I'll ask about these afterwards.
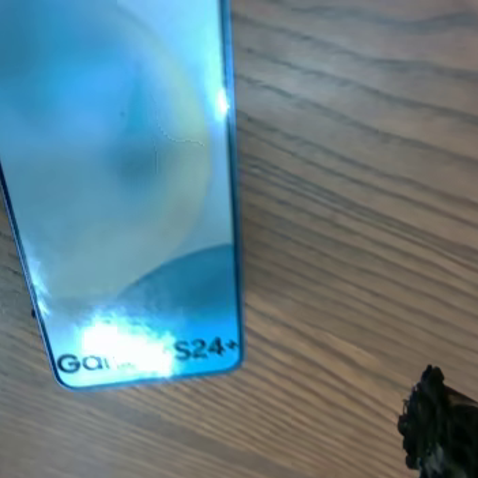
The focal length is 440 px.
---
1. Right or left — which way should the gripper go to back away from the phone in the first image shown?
right
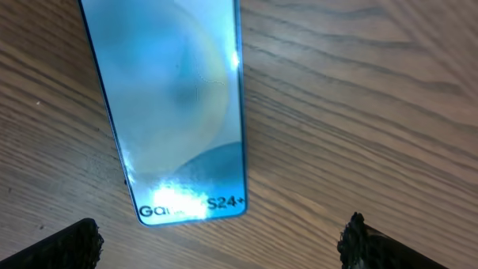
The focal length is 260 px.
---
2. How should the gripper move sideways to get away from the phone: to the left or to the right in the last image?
right
